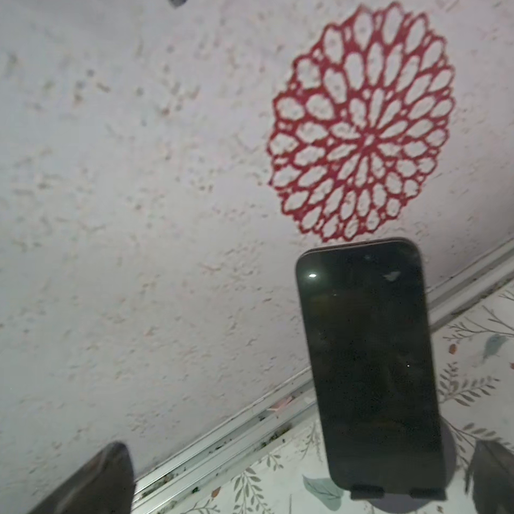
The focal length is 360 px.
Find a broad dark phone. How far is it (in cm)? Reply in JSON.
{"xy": [359, 282], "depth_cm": 19.8}
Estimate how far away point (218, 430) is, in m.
0.36
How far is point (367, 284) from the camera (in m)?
0.20
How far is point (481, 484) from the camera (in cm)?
8.9
